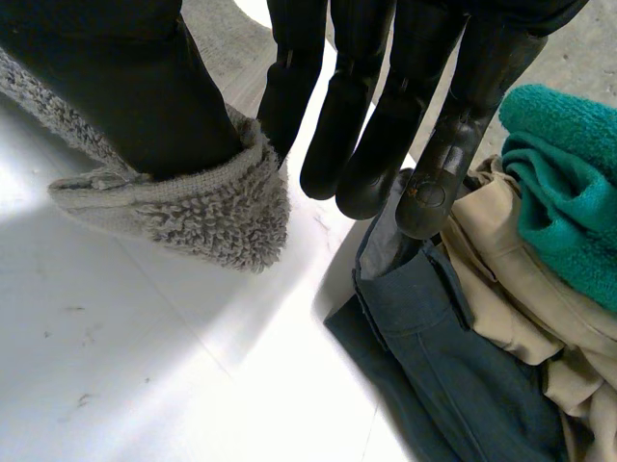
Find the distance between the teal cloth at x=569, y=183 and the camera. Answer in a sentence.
In camera coordinates, the teal cloth at x=569, y=183 has a depth of 187 millimetres.
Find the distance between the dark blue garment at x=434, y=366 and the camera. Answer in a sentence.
In camera coordinates, the dark blue garment at x=434, y=366 has a depth of 211 millimetres.
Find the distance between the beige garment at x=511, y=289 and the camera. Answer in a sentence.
In camera coordinates, the beige garment at x=511, y=289 has a depth of 211 millimetres.
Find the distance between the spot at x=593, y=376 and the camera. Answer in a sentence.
In camera coordinates, the spot at x=593, y=376 has a depth of 218 millimetres.
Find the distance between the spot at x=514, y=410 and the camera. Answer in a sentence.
In camera coordinates, the spot at x=514, y=410 has a depth of 220 millimetres.
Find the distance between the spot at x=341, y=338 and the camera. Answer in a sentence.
In camera coordinates, the spot at x=341, y=338 has a depth of 247 millimetres.
